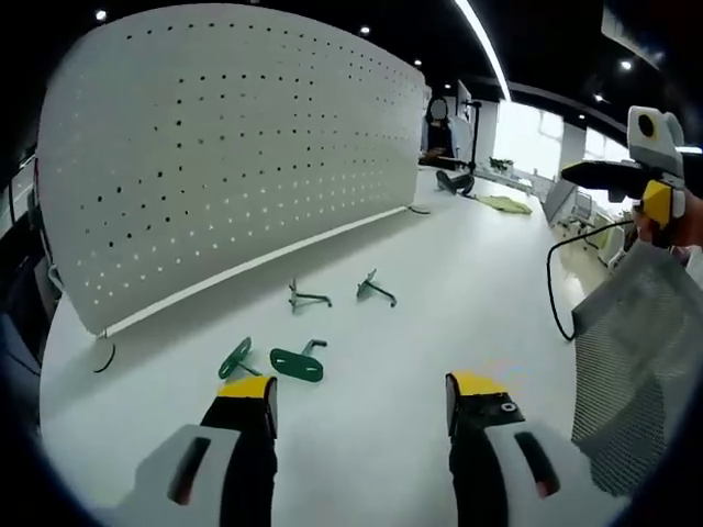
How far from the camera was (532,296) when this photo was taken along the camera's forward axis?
0.887 ft

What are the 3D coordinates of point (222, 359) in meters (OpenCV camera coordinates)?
(-0.120, 0.080, 0.170)

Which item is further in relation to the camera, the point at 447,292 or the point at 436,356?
the point at 447,292

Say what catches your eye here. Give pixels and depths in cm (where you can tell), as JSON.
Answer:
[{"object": "black cable", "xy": [550, 281]}, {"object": "white table", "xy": [461, 284], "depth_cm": 29.1}, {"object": "white pegboard", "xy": [231, 143], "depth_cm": 21.0}]

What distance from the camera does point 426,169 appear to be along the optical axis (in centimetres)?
155.9

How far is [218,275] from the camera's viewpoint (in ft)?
0.872

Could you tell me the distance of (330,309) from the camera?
0.796 feet

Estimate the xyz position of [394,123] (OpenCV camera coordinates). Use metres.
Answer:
(0.079, -0.305, 0.412)

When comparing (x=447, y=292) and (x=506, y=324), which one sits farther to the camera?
(x=447, y=292)

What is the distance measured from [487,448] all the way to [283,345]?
182 millimetres

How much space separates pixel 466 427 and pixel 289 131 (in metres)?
0.337

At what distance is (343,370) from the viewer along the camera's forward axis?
0.177m

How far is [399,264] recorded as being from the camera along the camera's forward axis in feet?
1.089

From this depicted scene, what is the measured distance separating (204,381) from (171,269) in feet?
0.476

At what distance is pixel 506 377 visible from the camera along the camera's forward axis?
16.4 cm

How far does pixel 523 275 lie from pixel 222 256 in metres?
0.461

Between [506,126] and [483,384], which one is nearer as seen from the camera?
[483,384]

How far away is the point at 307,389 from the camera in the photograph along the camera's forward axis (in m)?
0.159
